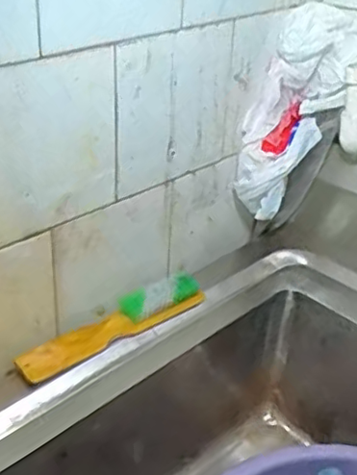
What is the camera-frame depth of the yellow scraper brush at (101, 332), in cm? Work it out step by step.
Edge pixels: (17, 372), (197, 282)
Real size parallel to the image plane ≈ 19.3 cm
Size in pixels = sqrt((197 - 17)^2 + (372 - 282)^2) = 201 px
Focal length ≈ 590 px
Depth = focal length * real size / size in pixels = 590 * 19.3 / 201 = 56.7 cm
